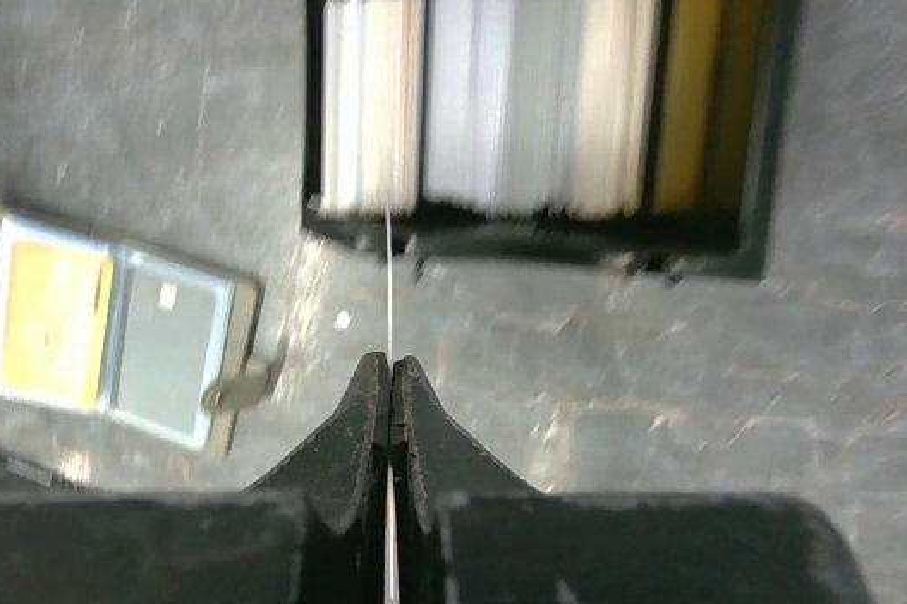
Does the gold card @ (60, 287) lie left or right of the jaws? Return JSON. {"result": "left"}
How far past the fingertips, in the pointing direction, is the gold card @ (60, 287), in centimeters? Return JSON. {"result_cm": 15.0}
